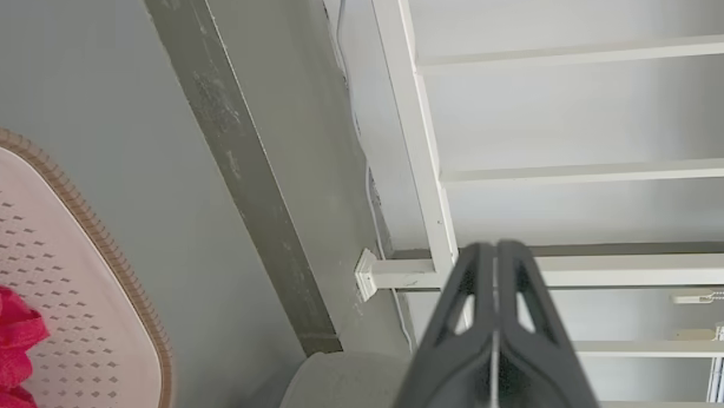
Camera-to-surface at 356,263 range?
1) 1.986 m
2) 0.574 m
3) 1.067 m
3) 1.067 m
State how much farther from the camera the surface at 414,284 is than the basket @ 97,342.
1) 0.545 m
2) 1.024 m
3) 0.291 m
1) 0.545 m
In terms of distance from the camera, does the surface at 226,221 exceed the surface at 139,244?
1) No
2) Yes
2) Yes
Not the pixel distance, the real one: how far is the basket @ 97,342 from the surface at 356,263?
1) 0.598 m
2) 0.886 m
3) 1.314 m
1) 0.598 m
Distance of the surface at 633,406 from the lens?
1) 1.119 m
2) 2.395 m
1) 1.119 m
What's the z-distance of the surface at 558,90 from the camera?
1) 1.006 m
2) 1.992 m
1) 1.006 m
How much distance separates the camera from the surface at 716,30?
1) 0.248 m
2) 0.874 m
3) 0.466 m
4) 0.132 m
2) 0.874 m
